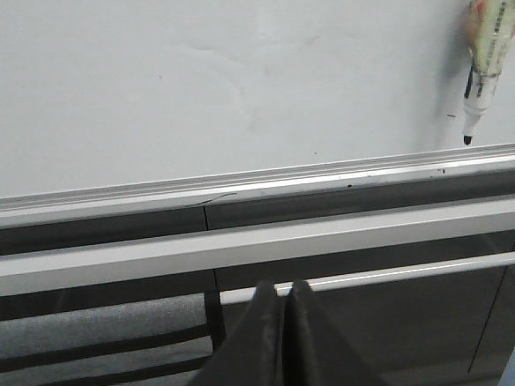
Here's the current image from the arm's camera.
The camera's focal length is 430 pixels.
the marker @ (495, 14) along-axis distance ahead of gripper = 0.132 m
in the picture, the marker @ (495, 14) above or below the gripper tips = Above
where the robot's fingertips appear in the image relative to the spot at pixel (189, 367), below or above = Above
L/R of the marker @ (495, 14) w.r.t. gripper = Right
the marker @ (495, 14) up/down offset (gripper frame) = Up 0.076 m
